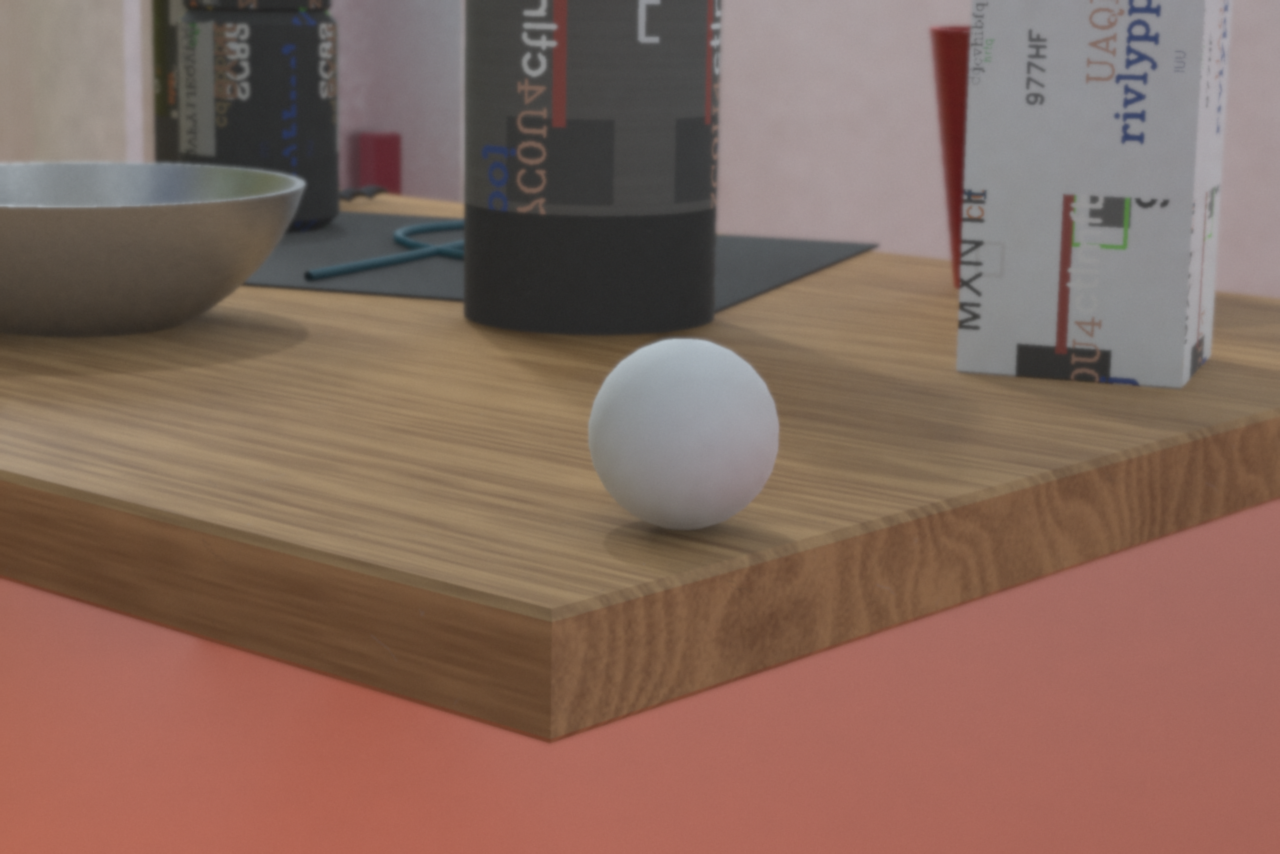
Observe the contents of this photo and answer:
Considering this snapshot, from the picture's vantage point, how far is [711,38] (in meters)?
0.847

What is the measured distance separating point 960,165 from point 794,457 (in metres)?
0.327

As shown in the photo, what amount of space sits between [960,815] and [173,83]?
1329mm

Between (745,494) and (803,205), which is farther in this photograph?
(803,205)

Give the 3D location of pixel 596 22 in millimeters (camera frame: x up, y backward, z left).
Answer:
(132, -820, 14)

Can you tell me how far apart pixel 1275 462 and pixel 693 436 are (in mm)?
256

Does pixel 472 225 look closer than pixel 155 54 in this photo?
Yes

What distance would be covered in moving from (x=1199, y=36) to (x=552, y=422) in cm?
22.7

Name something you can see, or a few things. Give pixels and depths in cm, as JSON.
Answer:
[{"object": "jar", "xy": [263, 94], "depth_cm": 108.2}]

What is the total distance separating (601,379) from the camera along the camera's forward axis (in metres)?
0.767

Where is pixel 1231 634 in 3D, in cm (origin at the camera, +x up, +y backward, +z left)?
(-24.4, -296.4, -69.6)

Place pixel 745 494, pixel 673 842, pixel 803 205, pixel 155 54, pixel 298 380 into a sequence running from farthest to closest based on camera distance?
1. pixel 803 205
2. pixel 673 842
3. pixel 155 54
4. pixel 298 380
5. pixel 745 494

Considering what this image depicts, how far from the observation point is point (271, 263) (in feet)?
3.297

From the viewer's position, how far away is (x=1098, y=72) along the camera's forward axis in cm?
75.8

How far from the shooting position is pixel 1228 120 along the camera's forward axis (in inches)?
170.38

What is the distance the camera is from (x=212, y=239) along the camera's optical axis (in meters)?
0.808

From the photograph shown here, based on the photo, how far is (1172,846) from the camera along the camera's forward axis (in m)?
2.267

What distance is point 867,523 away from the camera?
0.587m
